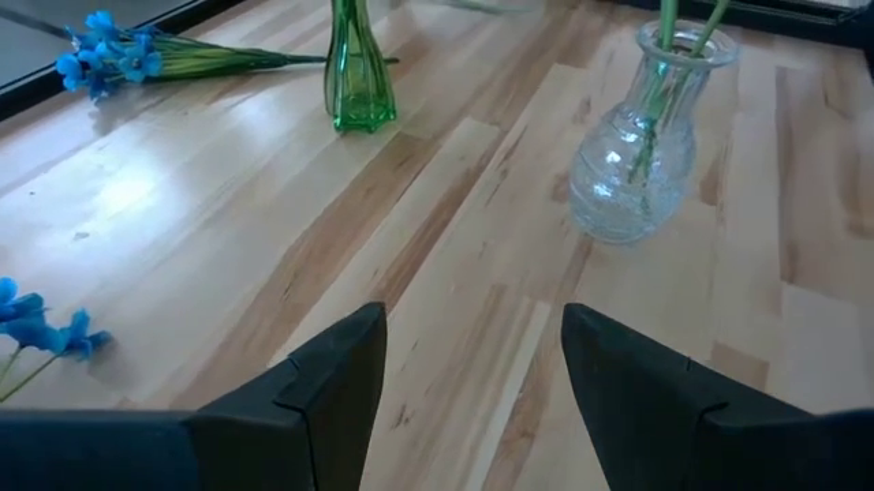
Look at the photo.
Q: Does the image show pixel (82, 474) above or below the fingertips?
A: Below
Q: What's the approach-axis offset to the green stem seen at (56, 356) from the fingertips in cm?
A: 11.5 cm
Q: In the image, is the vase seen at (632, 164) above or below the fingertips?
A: Above
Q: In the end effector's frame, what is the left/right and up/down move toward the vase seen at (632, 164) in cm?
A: Right 10.7 cm, up 1.3 cm
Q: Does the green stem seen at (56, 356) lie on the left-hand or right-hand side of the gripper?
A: Left
